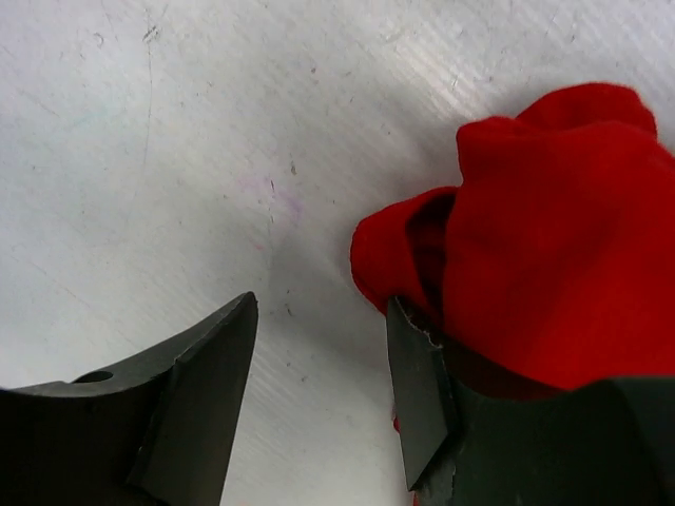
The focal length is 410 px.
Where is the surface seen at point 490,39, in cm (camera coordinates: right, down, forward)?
(4.9, -7.0, 13.0)

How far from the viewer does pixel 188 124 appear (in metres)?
0.149

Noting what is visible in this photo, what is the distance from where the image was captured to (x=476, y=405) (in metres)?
0.061

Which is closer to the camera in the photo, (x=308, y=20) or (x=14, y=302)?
(x=308, y=20)

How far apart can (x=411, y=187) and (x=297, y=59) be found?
58 mm

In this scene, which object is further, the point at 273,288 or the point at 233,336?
the point at 273,288

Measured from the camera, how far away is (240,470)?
20.1 cm

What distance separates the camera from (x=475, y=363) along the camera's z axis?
0.089m

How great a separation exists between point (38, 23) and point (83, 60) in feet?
0.061

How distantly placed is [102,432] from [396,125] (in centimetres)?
12.3

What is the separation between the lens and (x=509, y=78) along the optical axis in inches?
5.24

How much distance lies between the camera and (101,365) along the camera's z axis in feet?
0.619

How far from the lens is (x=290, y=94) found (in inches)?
5.59

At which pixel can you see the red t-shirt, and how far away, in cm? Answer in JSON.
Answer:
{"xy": [548, 242], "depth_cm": 9.1}

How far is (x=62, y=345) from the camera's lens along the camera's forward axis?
0.187 meters

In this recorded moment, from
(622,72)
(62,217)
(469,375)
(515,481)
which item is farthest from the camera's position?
(62,217)

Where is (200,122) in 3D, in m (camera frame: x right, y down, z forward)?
(-0.049, -0.049, 0.148)

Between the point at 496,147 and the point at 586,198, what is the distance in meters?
0.023
